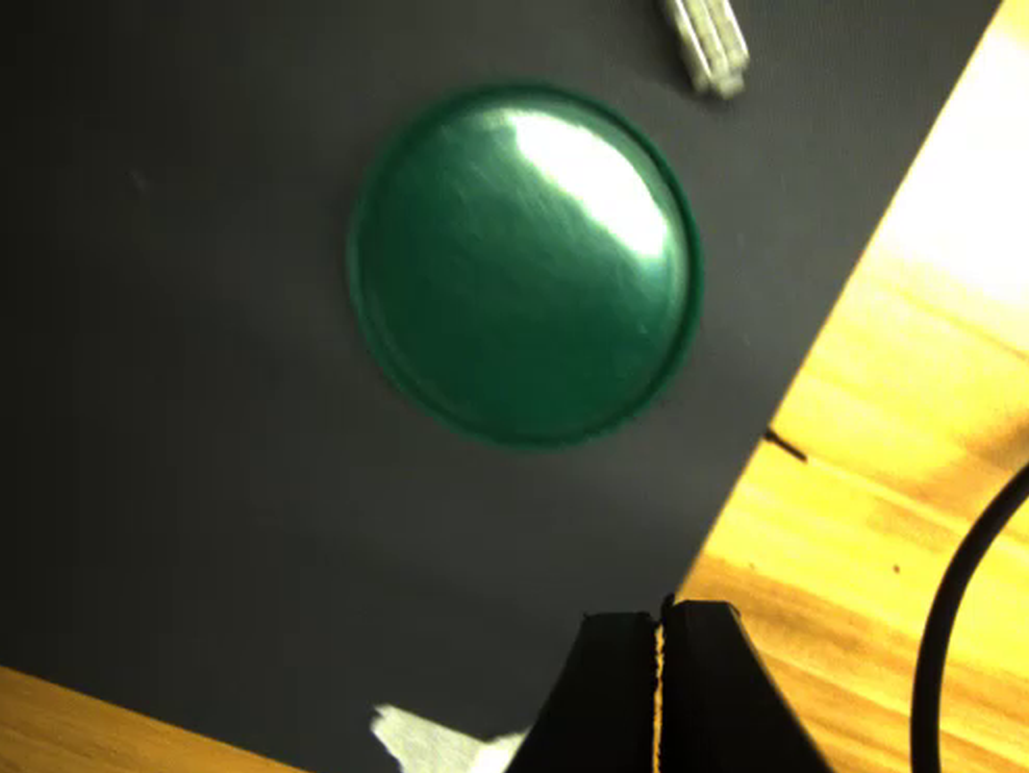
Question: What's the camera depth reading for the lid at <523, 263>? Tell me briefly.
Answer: About 287 millimeters from the camera.

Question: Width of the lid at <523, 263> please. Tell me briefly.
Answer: 80 millimeters, roughly.

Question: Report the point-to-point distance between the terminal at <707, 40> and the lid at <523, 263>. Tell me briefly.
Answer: About 62 millimeters apart.

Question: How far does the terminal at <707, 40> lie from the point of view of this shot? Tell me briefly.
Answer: About 267 millimeters.

